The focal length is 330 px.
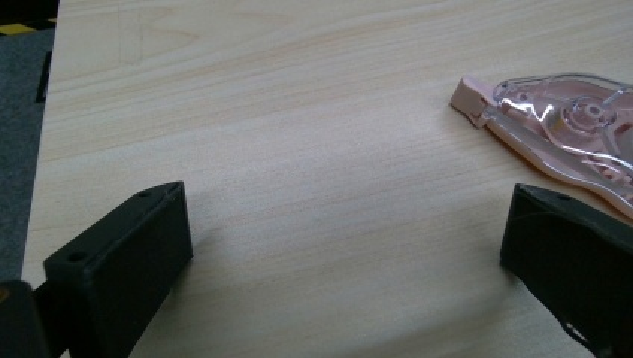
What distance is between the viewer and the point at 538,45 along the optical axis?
0.14 m

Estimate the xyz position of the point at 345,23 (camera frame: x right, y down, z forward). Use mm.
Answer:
(13, -70, 144)

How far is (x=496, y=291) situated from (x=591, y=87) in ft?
0.26

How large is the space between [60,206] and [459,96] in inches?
5.58

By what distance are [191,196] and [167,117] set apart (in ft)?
0.12

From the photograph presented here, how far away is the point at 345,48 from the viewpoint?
0.448 feet

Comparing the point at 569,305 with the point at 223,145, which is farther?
the point at 223,145

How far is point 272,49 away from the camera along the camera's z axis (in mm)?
137

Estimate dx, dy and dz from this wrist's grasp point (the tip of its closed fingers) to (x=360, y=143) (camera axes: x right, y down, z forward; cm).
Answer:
(0.6, -2.0, 0.2)

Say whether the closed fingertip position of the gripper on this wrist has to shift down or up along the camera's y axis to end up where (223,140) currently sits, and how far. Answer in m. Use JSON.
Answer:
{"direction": "up", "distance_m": 0.021}

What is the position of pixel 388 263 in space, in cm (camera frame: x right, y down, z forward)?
(2.1, 2.5, 9.7)

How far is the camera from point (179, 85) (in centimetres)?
12.9

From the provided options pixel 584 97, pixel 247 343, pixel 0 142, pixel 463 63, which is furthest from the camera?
pixel 0 142

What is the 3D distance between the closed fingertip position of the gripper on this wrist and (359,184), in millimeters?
9

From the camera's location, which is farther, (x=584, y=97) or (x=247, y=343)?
(x=584, y=97)

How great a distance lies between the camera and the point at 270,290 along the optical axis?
9.4 centimetres

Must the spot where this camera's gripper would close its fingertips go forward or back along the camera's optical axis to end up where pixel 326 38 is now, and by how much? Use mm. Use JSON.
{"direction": "forward", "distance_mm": 26}

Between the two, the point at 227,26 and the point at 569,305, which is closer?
the point at 569,305

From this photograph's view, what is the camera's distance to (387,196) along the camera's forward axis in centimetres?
10.6

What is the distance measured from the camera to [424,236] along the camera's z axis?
0.10 m

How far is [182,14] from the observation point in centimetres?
14.8

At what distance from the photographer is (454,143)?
11.5 cm

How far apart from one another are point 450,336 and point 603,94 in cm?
9.7

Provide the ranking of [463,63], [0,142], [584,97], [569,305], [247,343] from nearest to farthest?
[569,305]
[247,343]
[584,97]
[463,63]
[0,142]

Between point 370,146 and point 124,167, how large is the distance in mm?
86

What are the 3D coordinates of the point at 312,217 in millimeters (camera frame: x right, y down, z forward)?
(-1, 12, 103)

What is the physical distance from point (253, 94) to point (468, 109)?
0.263 feet
